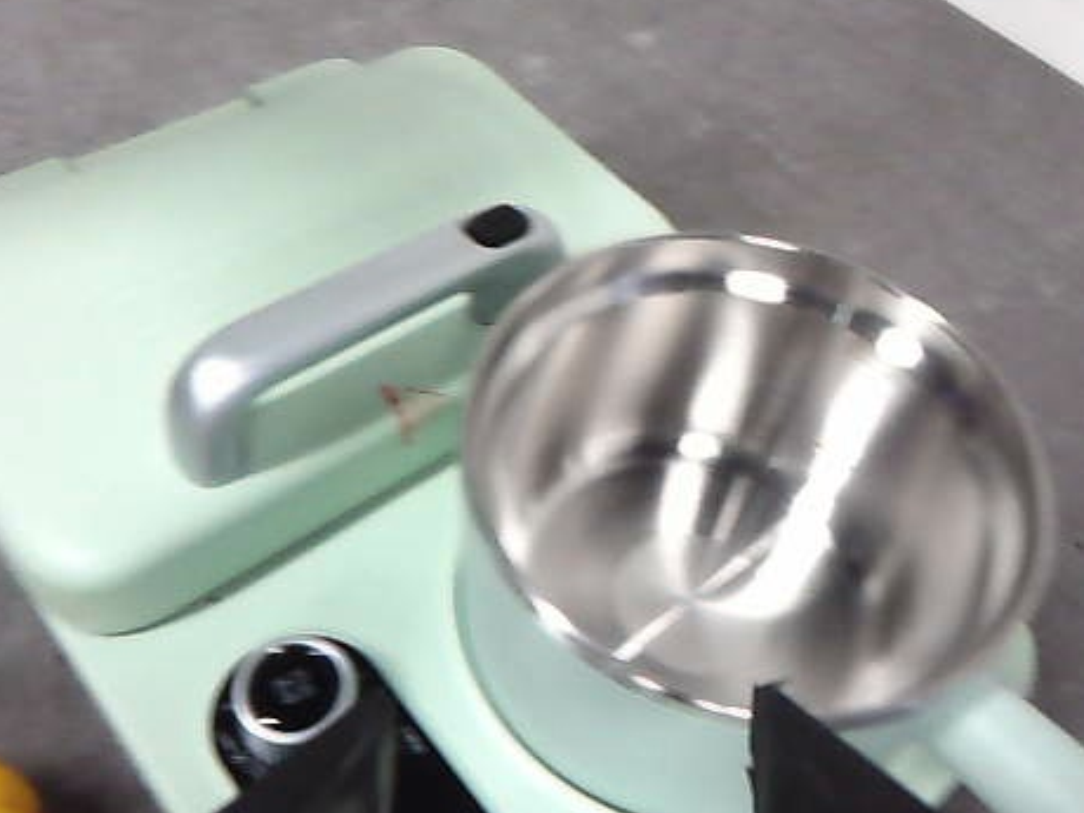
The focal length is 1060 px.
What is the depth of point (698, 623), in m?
0.34
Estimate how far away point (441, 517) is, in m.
0.36
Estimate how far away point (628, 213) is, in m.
0.41
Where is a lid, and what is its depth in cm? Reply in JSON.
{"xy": [36, 321], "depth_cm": 34.6}
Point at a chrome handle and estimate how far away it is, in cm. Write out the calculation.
Position in the image: (486, 255)
Edges: (170, 441), (536, 213)
Apparent size = √((536 - 170)² + (441 - 213)²) = 431 px
Physical size ≈ 13.3 cm
Distance from the camera = focal length · physical size / apparent size = 1060 · 13.3 / 431 = 32.7 cm
